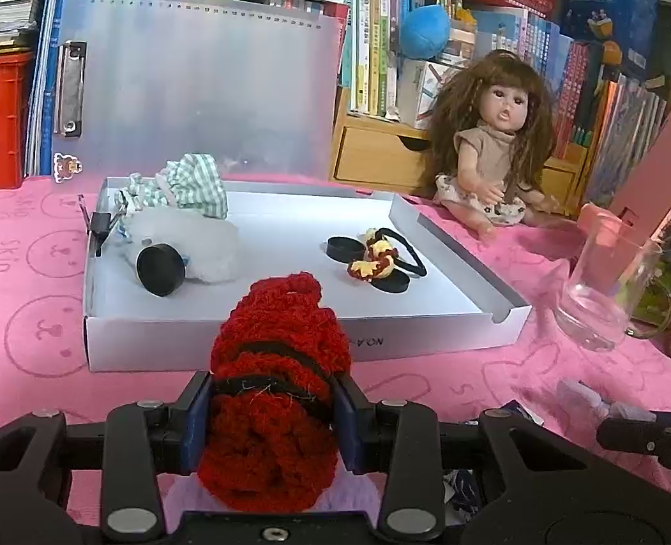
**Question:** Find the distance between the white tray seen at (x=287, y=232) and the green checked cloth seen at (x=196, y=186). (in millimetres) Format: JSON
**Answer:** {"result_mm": 104}

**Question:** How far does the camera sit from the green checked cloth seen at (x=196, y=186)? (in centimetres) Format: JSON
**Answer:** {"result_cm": 35.6}

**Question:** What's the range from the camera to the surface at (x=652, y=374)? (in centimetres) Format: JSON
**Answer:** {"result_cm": 35.7}

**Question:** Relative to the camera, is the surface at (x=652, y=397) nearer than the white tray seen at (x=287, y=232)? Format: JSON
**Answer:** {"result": true}

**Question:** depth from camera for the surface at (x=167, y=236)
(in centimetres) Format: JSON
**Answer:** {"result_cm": 30.7}

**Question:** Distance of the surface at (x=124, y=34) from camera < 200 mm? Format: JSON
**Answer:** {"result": false}

